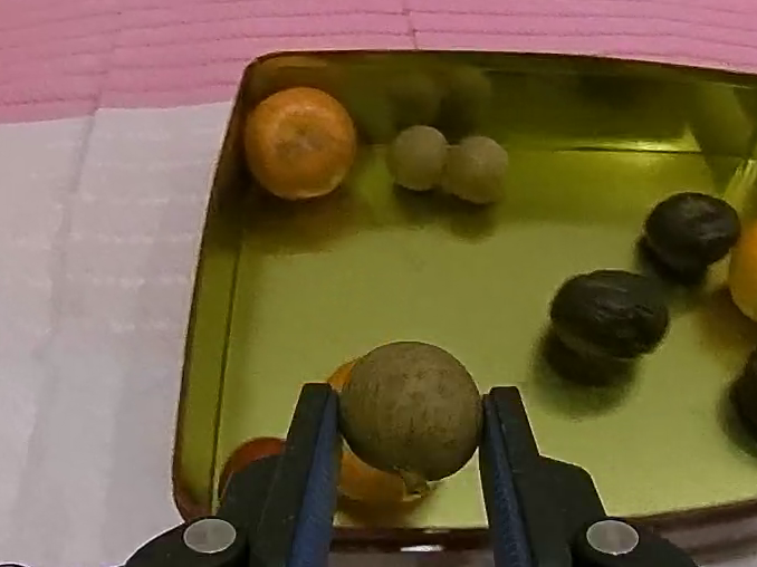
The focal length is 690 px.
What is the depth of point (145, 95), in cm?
30.8
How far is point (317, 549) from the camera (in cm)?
8.9
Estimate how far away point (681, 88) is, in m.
0.267
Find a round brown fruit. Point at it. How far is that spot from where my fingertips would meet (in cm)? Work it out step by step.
Where the fingertips would meet: at (403, 404), depth ≈ 13.1 cm
Round brown fruit: at (412, 410), depth ≈ 11.0 cm
Ahead = object depth - fingertip depth = 11.0 - 13.1 = -2.1 cm
Right of the fingertips ≈ 0.1 cm
Down from the fingertips ≈ -0.5 cm
Distance = sqrt(ahead^2 + right^2 + down^2) = sqrt((-2.1)^2 + 0.1^2 + (-0.5)^2) = 2.2 cm
